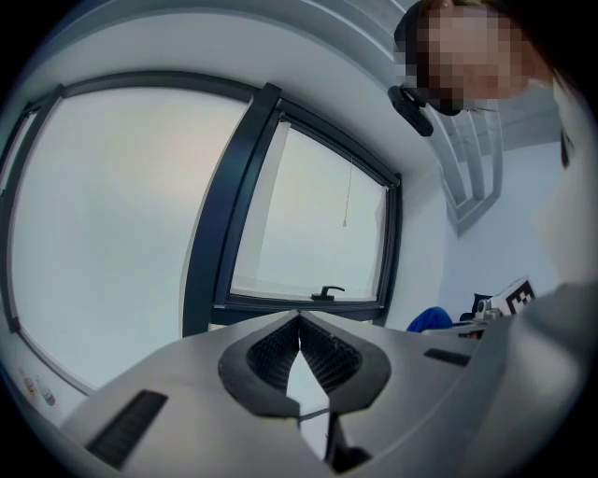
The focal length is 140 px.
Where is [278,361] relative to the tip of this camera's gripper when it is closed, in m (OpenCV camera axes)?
(-0.020, 0.027, -0.035)

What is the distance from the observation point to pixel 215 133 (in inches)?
16.03

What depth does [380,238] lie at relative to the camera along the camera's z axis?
776 mm

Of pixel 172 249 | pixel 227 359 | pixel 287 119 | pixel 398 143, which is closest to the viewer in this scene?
pixel 227 359

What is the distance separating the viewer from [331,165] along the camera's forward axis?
0.652m

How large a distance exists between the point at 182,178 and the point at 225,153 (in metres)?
0.175

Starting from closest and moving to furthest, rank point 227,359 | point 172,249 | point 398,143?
1. point 227,359
2. point 172,249
3. point 398,143

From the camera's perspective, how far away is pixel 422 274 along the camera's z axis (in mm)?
570

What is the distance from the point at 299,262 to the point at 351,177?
0.539 m

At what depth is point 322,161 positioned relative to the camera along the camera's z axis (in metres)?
0.632

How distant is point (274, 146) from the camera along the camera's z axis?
526mm

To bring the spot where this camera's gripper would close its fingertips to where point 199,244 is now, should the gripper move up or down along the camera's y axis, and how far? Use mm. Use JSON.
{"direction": "up", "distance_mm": 40}

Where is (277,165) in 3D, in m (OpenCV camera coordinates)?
(-0.083, -0.300, 0.535)

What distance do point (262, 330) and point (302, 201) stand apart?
55.1cm

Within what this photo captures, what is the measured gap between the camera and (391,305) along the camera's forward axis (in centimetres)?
67.3

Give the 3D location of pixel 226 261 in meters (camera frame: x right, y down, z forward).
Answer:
(-0.203, 0.066, 0.378)

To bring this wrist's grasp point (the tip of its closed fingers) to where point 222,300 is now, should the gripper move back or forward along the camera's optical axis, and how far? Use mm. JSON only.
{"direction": "forward", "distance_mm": 259}

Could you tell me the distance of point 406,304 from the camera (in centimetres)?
59.8

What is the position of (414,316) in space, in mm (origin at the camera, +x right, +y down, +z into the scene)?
(597, 398, 542)

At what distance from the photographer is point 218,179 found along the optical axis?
0.351 metres

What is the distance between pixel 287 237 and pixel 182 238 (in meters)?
0.366

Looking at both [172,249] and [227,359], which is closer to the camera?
[227,359]

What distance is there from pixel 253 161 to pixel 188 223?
11.48 inches

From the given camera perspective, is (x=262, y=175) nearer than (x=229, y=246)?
No

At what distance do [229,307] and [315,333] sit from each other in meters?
0.395

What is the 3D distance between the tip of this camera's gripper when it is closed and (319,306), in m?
0.477
